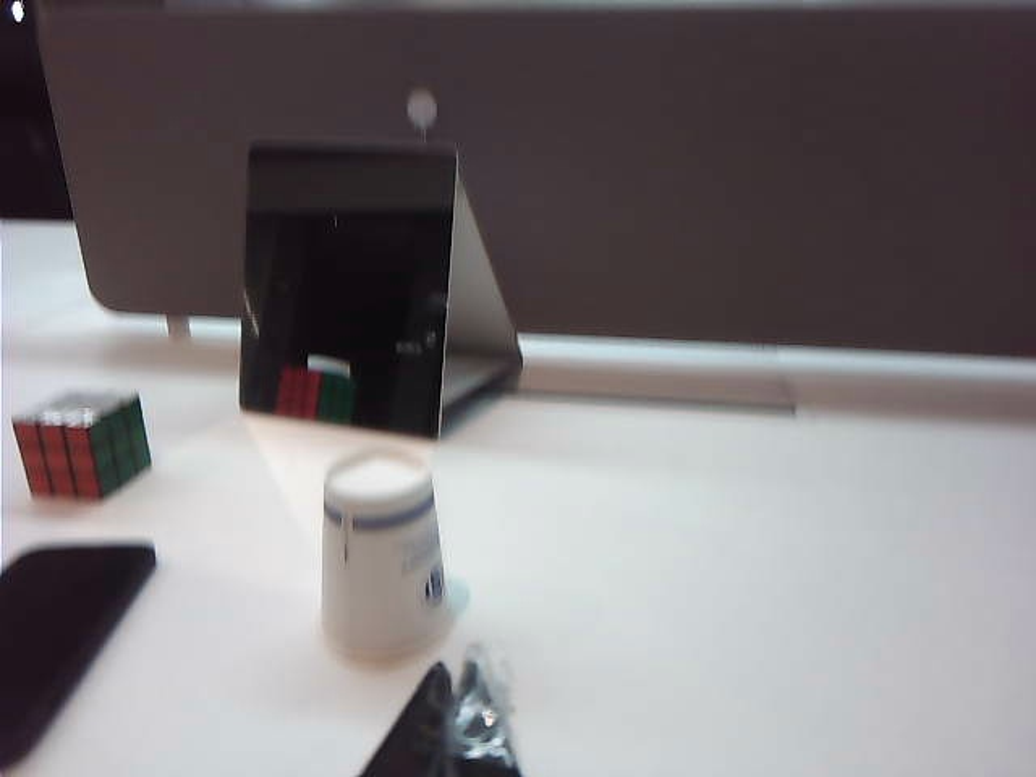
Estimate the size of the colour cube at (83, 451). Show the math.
Real size ≈ 8.0 cm
Opposite edges: (73, 393), (92, 498)
Size in the image = √((92 - 73)² + (498 - 393)²) = 107 px
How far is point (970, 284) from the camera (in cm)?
72.1
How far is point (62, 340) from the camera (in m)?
0.85
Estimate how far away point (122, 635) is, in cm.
38.5
